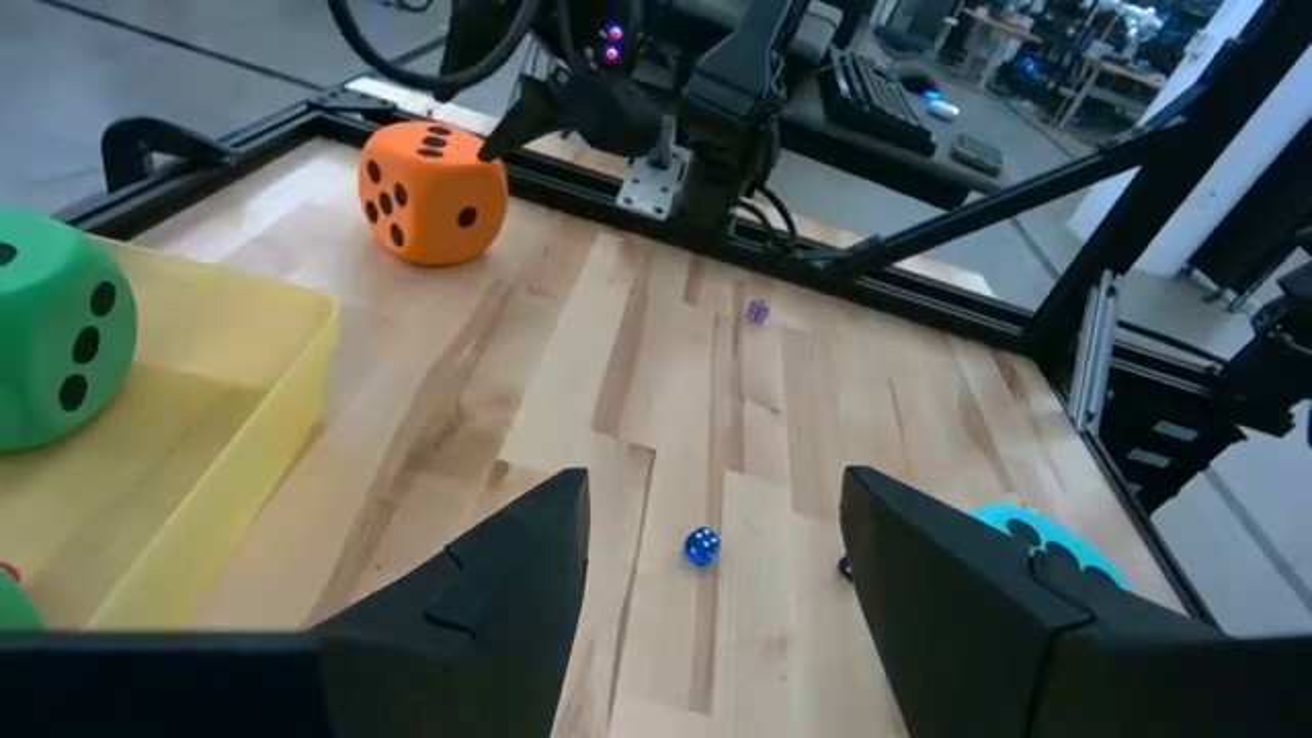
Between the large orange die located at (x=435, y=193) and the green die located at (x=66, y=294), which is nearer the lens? The green die
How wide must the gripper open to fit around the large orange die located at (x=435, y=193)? About 10.5 centimeters
